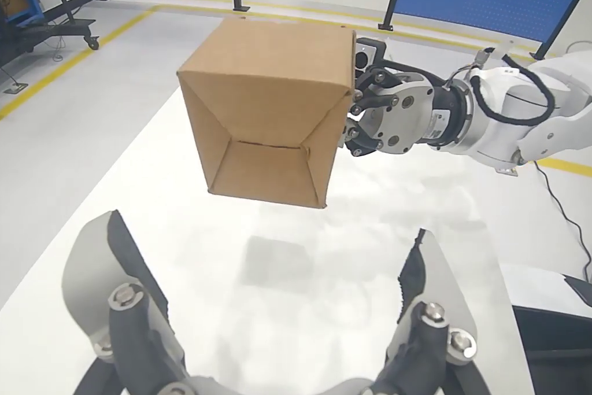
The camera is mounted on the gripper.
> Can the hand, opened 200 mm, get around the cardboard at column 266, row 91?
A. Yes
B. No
A
